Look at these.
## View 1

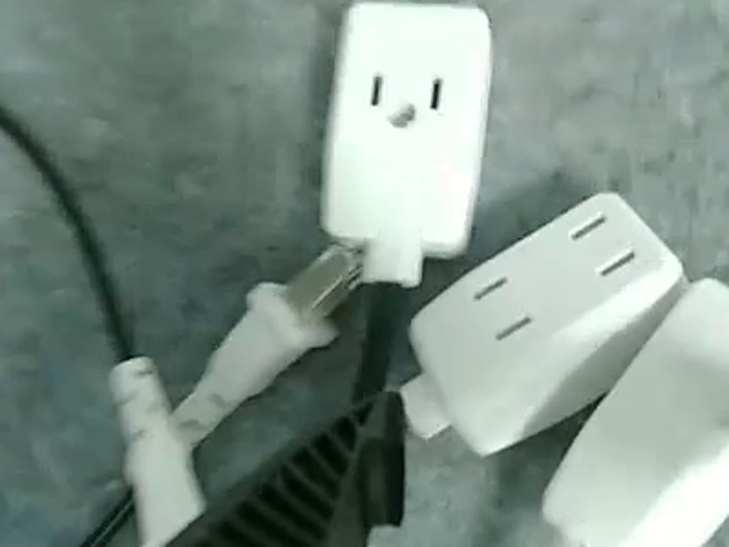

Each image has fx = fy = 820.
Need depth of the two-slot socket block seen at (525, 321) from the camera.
Approx. 5.9 inches
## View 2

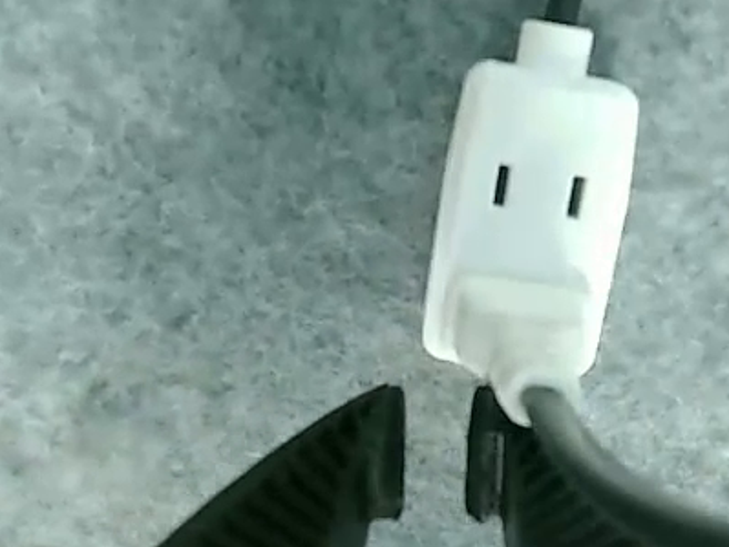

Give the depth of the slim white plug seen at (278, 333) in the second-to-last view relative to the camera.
Approx. 6.3 inches
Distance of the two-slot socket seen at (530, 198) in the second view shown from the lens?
Approx. 5.0 inches
